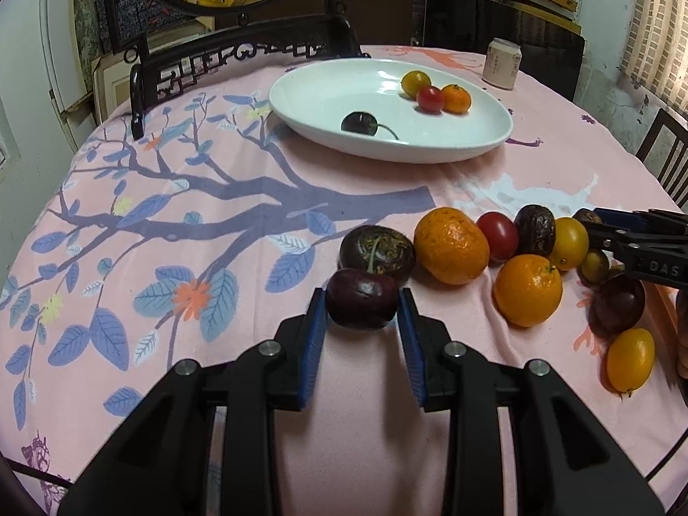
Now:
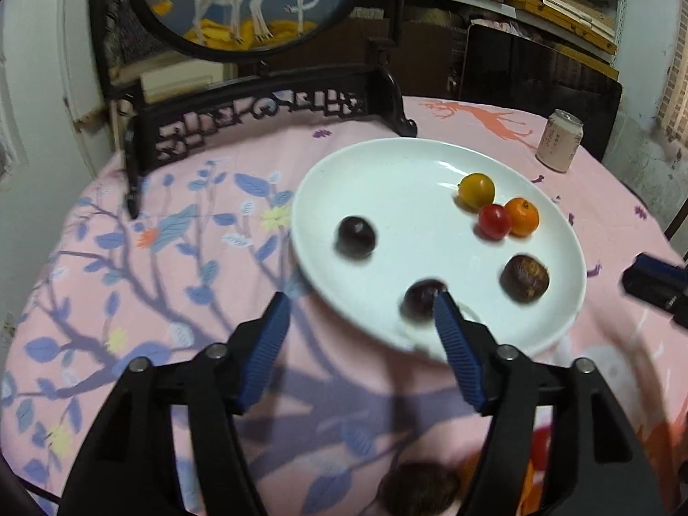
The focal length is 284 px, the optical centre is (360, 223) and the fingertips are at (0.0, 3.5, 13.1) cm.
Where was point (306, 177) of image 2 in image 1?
[279, 79]
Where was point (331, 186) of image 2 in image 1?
[300, 86]
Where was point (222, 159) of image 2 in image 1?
[212, 90]
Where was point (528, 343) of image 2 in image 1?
[456, 151]
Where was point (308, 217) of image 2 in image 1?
[283, 99]
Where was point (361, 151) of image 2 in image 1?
[322, 67]
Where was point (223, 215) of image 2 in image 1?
[215, 116]
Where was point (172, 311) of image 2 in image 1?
[173, 174]
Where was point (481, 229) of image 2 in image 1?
[420, 106]
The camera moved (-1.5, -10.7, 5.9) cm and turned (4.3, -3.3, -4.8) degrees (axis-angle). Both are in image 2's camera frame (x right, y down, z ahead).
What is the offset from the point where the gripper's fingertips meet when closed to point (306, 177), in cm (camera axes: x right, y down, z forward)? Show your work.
Same point in image 1: (279, 79)
Lens distortion: too large to triangulate
Estimated depth ≈ 23.4 cm
Right of the camera = (x − centre x) × depth ÷ focal length = (306 − 360) × 23.4 ÷ 284 = -4.4 cm
Down from the camera = (y − centre y) × depth ÷ focal length = (177 − 223) × 23.4 ÷ 284 = -3.8 cm
From the fingertips = (right, down, depth) − fingertips = (-4.4, -3.8, 23.4) − (0.0, 3.5, 13.1) = (-4.4, -7.3, 10.3) cm
Is that point where the fingertips would close? no
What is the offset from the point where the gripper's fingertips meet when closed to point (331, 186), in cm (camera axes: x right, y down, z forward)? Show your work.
Same point in image 1: (300, 86)
Lens distortion: too large to triangulate
Estimated depth ≈ 25.1 cm
Right of the camera = (x − centre x) × depth ÷ focal length = (331 − 360) × 25.1 ÷ 284 = -2.6 cm
Down from the camera = (y − centre y) × depth ÷ focal length = (186 − 223) × 25.1 ÷ 284 = -3.3 cm
From the fingertips = (right, down, depth) − fingertips = (-2.6, -3.3, 25.1) − (0.0, 3.5, 13.1) = (-2.6, -6.8, 12.0) cm
Is that point where the fingertips would close? no
